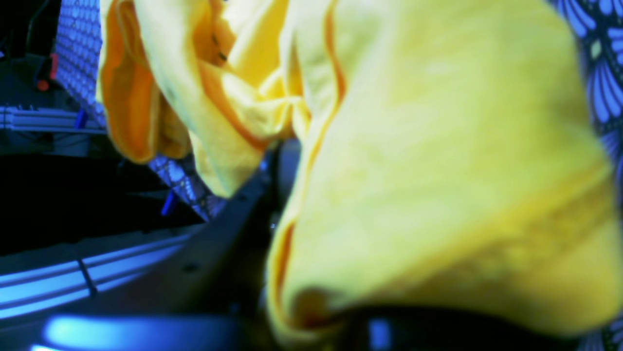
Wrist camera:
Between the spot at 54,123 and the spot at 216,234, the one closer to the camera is the spot at 216,234.
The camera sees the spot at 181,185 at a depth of 26 cm.
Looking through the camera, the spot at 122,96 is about 18 cm away.
